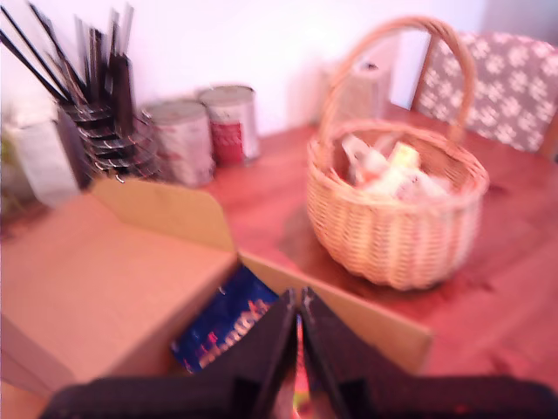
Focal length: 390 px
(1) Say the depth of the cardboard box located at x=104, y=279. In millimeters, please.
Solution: 395 millimeters
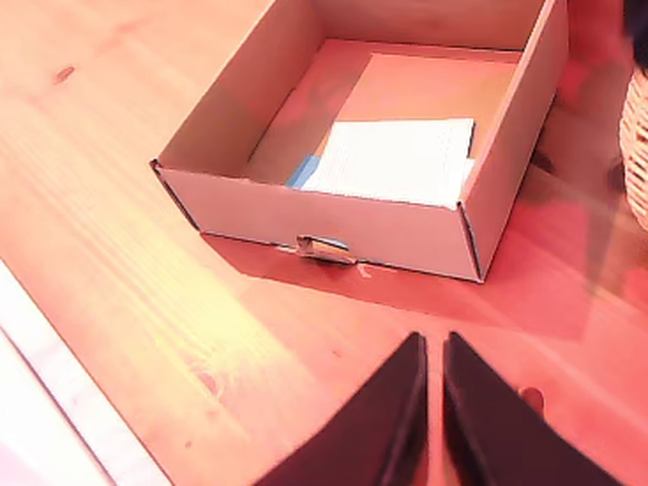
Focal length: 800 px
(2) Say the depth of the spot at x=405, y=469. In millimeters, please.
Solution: 100 millimeters
